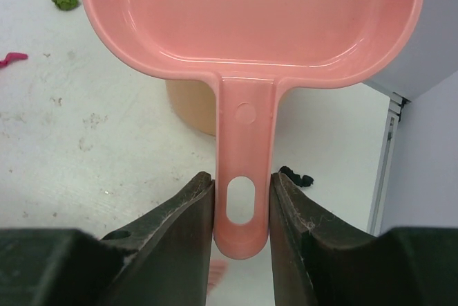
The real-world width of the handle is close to 2.3 cm.
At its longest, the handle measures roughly 7.8 cm.
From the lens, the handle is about 12.6 cm away.
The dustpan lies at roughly 14.8 cm from the camera.
